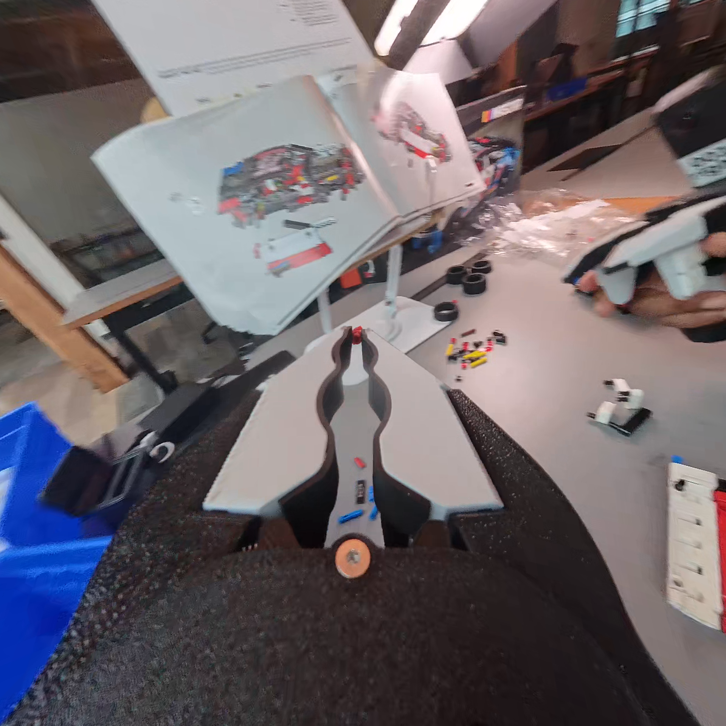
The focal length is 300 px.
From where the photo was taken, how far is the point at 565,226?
589mm

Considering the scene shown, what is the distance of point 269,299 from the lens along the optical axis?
0.337m

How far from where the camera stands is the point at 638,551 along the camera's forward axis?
214 millimetres

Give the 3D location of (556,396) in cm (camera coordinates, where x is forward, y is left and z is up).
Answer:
(33.3, -21.1, -3.6)

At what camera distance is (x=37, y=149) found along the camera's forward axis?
8.240 feet

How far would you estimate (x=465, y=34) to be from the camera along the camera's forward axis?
58.4 centimetres

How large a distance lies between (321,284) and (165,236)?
0.167m

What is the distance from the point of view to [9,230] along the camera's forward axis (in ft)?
8.158

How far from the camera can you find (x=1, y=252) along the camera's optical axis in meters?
1.680

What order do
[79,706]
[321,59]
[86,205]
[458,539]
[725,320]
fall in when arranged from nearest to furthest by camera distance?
1. [79,706]
2. [458,539]
3. [725,320]
4. [321,59]
5. [86,205]

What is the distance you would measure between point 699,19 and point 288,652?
563.9 centimetres

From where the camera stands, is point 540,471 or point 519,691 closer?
point 519,691

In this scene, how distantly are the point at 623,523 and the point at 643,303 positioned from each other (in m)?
0.196

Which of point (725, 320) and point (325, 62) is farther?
point (325, 62)

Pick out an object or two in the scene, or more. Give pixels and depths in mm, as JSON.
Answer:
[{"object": "open instruction book", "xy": [255, 196], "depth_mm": 318}, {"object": "white-and-red panel", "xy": [695, 549], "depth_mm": 199}]

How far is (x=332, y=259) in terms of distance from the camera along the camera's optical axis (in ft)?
1.091

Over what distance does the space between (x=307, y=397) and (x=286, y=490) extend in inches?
1.24

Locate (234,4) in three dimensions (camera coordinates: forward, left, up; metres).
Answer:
(0.341, 0.144, 0.401)
